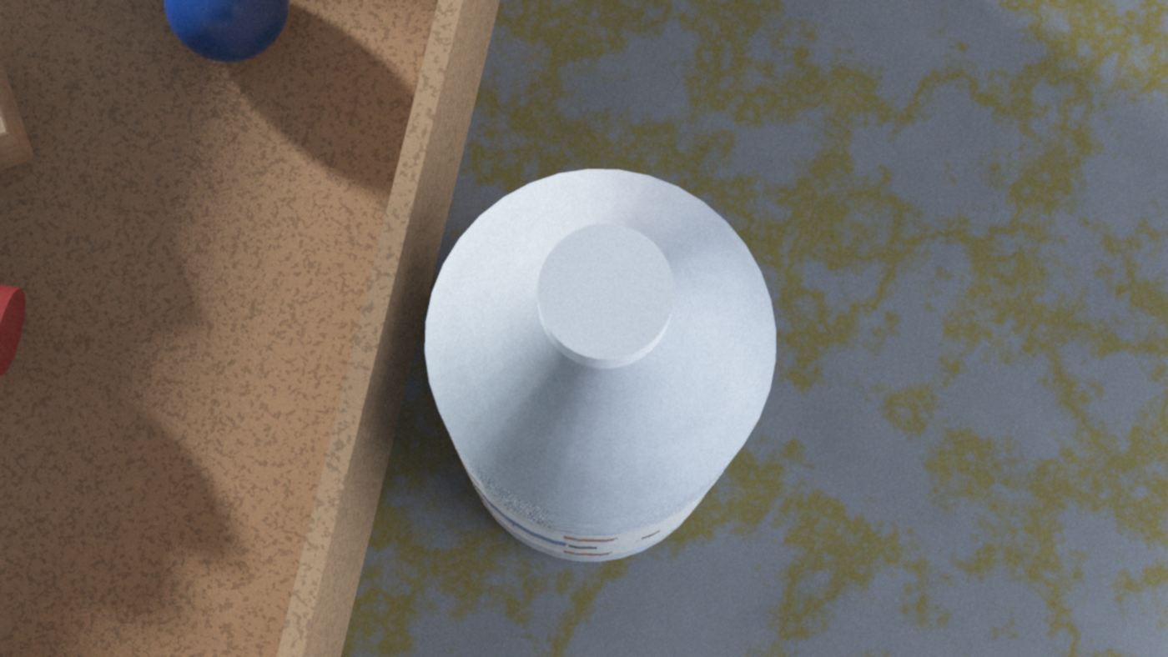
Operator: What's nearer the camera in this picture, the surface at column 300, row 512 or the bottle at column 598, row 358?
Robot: bottle at column 598, row 358
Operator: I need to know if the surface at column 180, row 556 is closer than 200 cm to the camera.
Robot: Yes
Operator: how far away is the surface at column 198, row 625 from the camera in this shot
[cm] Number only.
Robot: 82.2
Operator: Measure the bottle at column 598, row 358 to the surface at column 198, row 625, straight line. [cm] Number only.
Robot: 33.9
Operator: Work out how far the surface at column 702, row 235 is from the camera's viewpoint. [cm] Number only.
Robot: 59.0
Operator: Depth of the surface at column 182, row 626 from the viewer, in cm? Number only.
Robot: 82.2
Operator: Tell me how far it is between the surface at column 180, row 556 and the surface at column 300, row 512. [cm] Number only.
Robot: 4.3
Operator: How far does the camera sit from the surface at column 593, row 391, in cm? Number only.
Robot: 55.5
